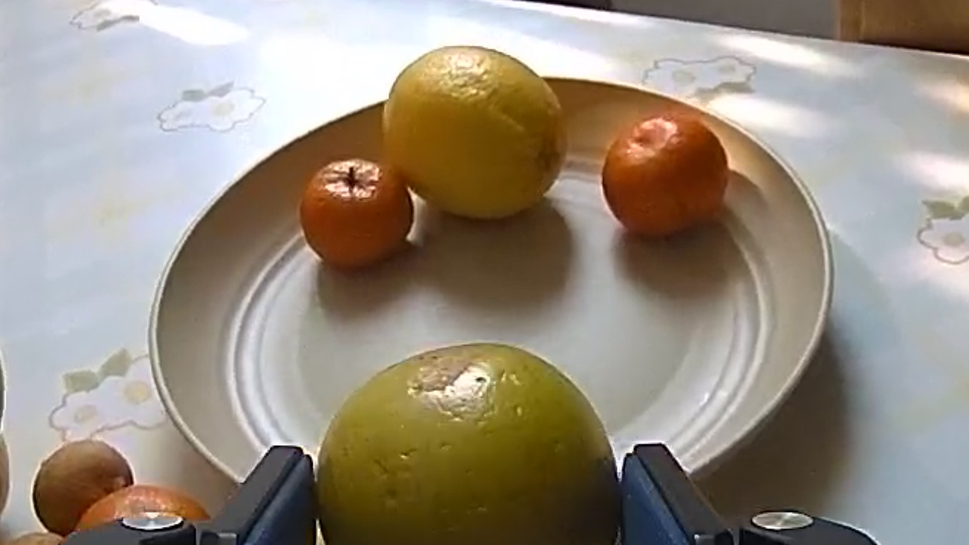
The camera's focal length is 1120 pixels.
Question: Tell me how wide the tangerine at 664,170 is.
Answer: 3.9 centimeters

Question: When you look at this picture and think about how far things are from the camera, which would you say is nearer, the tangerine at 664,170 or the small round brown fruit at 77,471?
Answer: The small round brown fruit

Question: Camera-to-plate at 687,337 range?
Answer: 31.1 centimeters

